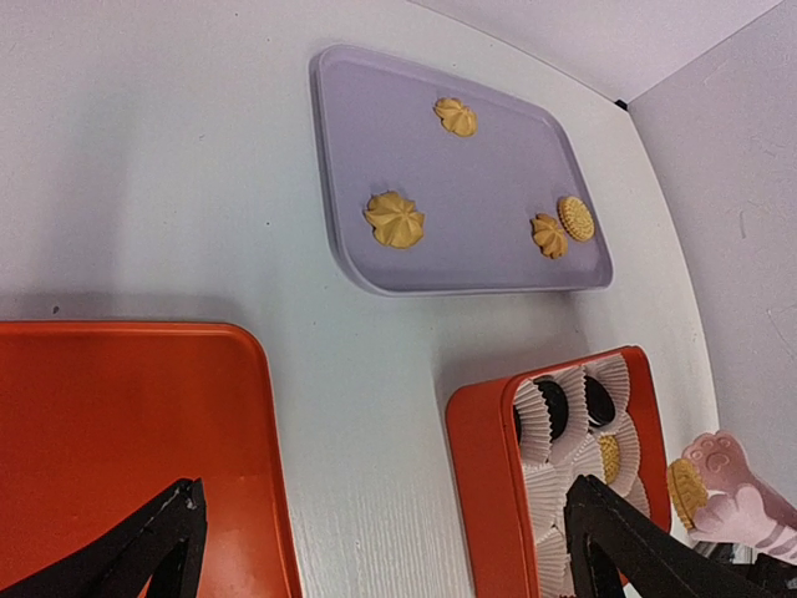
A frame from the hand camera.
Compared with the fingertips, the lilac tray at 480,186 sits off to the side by 8 centimeters right.
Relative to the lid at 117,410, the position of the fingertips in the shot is lower.
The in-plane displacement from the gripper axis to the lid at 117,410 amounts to 13 centimeters left and 4 centimeters down.
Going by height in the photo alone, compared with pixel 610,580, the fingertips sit higher.
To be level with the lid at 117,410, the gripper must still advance 7 centimeters.
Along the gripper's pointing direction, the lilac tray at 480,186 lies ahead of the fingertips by 29 centimeters.
